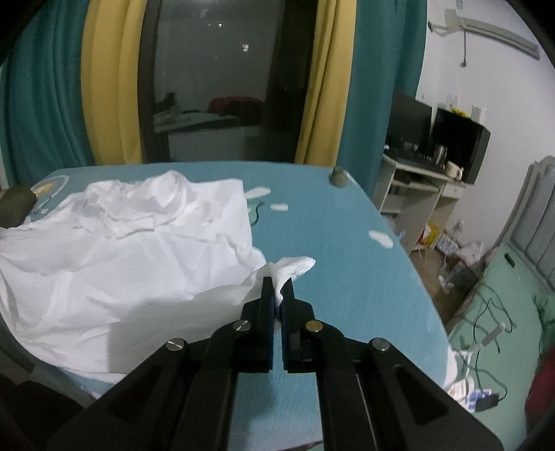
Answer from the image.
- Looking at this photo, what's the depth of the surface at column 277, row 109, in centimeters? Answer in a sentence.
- From the lens, the surface at column 277, row 109 is about 102.8 cm away.
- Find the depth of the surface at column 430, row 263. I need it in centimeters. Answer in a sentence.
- Seen from the camera, the surface at column 430, row 263 lies at a depth of 134.5 cm.
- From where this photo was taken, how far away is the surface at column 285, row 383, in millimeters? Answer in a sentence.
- The surface at column 285, row 383 lies at roughly 152 mm from the camera.
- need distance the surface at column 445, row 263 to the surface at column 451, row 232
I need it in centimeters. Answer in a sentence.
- The distance of the surface at column 445, row 263 from the surface at column 451, row 232 is about 26.2 cm.
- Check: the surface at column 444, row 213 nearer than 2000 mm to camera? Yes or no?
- Yes.
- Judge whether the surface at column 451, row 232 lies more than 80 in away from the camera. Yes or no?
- No.
